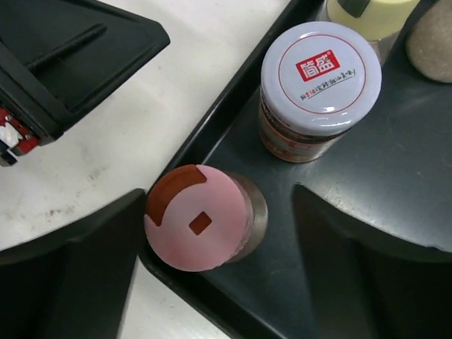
Prompt: In a straight line, how far is the white-lidded jar at (322, 75) from the fingertips (cm)? Roughly is fine. Don't use digits.
Response: eight centimetres

Prompt: Estimate how far from the lens the tray at (256, 296) is. In cm, please. Roughly is fine. Don't use digits.
Response: twenty-three centimetres

Prompt: Say whether the arm needs to shift left or right to align with the tray at (256, 296).
Response: right

